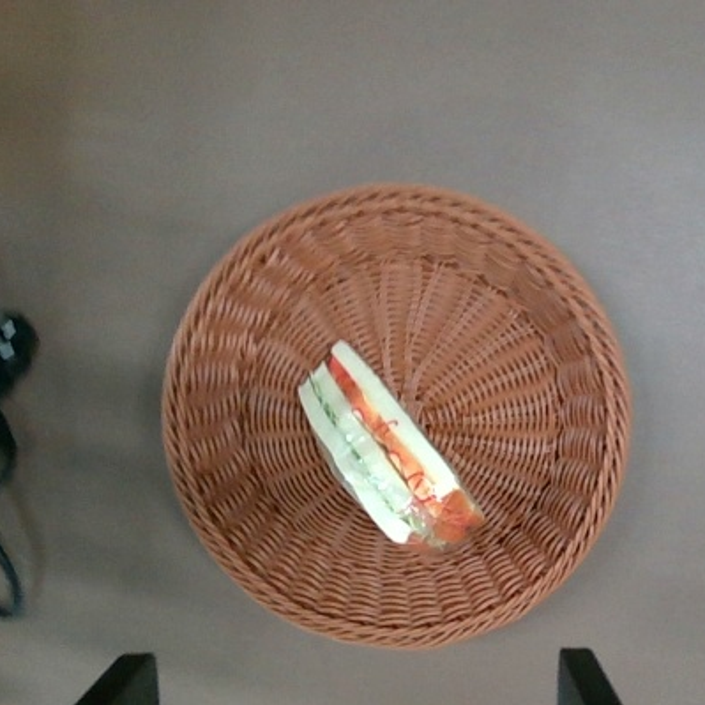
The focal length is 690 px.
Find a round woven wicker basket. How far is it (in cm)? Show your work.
Pixel: (470, 317)
Endpoints: (166, 386), (628, 444)
Size in the image = √((628 − 166)² + (444 − 386)²) = 466 px
True size ≈ 29.0 cm
Depth = focal length × true size / size in the image = 690 × 29.0 / 466 = 42.9 cm
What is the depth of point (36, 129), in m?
0.457
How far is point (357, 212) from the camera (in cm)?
41.3
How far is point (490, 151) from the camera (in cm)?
44.5
